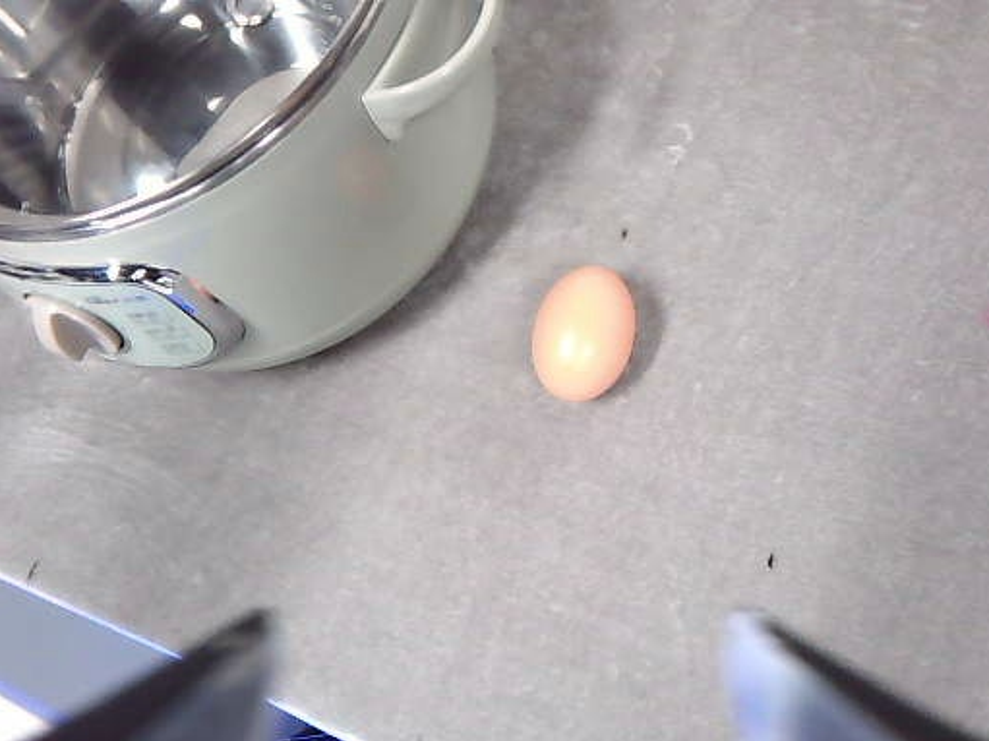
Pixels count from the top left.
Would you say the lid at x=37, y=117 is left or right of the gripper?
Left
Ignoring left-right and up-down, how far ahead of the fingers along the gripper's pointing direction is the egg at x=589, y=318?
9.5 inches
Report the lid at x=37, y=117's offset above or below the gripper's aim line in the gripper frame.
2.9 inches up
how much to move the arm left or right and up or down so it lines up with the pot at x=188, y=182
4.2 inches to the left and 2.1 inches up
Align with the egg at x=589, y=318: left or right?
Right
